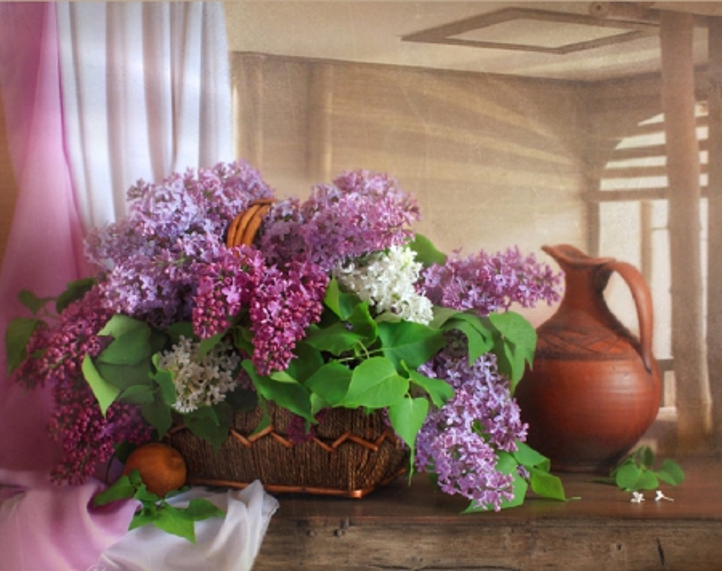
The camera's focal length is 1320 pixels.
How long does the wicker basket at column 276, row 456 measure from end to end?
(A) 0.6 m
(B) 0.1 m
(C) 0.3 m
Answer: C
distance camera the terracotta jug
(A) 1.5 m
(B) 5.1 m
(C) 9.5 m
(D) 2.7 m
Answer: A
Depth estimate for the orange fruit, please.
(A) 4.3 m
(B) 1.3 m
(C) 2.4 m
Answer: B
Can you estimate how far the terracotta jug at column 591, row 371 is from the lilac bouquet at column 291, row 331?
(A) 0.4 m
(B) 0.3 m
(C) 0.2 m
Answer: A
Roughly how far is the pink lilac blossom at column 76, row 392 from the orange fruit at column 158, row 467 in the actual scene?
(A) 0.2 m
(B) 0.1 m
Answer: B
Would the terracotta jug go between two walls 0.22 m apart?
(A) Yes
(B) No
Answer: A
